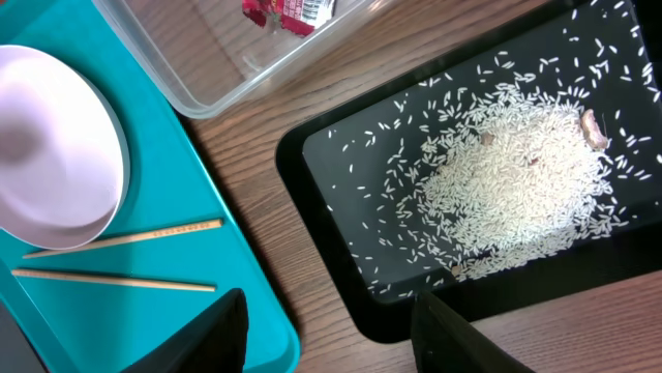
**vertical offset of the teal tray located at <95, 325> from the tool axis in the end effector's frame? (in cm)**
down: 23.1 centimetres

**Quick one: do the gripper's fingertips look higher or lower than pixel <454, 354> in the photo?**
higher

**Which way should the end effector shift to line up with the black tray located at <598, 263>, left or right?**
right

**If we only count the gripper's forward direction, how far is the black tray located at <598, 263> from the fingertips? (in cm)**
about 13.0 centimetres

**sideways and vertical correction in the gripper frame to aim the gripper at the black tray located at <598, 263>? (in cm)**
right: 20.0 centimetres / down: 8.4 centimetres

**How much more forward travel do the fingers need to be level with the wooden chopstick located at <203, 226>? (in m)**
about 0.199 metres

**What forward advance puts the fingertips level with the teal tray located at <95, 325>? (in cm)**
about 20.4 centimetres

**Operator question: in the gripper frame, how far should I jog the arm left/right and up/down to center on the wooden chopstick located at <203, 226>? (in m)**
left: 0.119 metres / down: 0.096 metres

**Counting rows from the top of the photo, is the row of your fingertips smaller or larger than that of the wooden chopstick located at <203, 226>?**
larger

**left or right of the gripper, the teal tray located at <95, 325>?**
left

